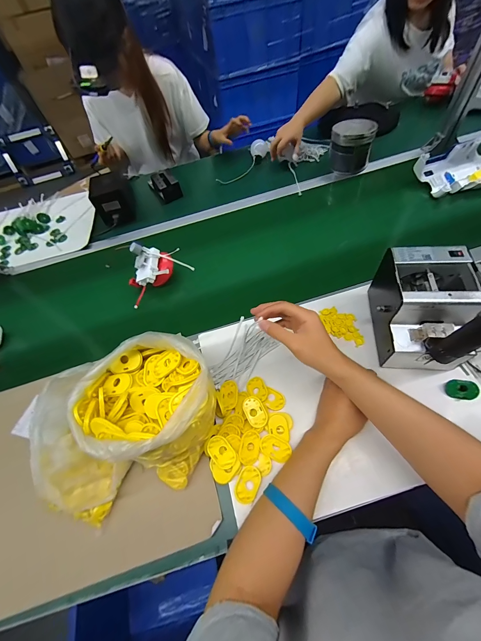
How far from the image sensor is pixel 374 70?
0.931 meters

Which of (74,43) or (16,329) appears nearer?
(74,43)

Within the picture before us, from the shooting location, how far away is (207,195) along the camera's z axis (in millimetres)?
1034

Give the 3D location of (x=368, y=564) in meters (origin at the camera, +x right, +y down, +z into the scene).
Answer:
(0.190, 0.362, 0.386)

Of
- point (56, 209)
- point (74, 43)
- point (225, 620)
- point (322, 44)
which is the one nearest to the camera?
point (225, 620)

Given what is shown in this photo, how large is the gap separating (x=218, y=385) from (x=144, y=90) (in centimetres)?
104.0

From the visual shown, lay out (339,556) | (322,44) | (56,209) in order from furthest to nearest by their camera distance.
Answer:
1. (322,44)
2. (56,209)
3. (339,556)

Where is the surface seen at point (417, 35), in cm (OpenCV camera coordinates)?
(60.2, -97.0, 88.6)

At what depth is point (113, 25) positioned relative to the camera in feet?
2.377

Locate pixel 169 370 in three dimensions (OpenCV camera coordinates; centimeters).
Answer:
(-11.3, 8.0, 41.2)

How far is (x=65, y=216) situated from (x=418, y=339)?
1.126 m

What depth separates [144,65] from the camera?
857 mm

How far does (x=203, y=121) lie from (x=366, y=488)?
1.297 m

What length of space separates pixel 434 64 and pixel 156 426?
145.9 cm

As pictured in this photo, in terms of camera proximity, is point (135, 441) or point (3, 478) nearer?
point (135, 441)

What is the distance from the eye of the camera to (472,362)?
1.608 feet

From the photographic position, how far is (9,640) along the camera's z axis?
0.944 metres

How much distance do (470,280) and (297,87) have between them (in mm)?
1747

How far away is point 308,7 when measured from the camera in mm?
1342

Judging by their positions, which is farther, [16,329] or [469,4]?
[469,4]

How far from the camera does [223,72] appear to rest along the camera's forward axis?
4.720ft

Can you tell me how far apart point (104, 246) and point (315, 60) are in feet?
5.464

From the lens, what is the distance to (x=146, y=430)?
0.359m
